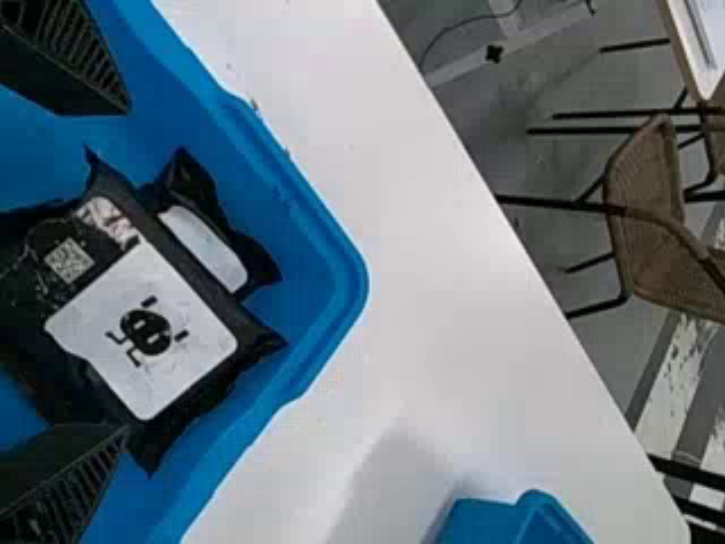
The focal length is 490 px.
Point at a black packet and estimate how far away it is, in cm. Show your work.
Location: (46, 273)
Edge pixels: (1, 213), (198, 413)
Size in pixels = √((198 - 1)² + (413 - 213)²) = 281 px
True size ≈ 12.2 cm
Distance = focal length × true size / size in pixels = 490 × 12.2 / 281 = 21.3 cm
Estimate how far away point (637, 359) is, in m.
2.177
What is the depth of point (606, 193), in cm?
117.3
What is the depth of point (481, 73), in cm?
162.1
